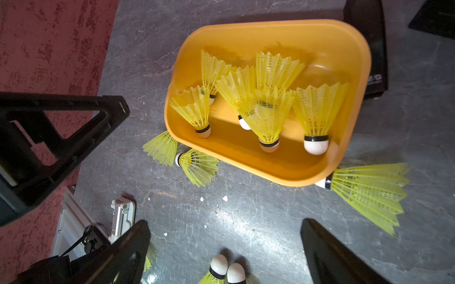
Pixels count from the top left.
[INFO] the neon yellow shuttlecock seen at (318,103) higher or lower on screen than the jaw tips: higher
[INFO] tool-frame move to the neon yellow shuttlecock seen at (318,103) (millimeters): right: 98, up: 44, forward: 106
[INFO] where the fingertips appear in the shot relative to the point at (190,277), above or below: above
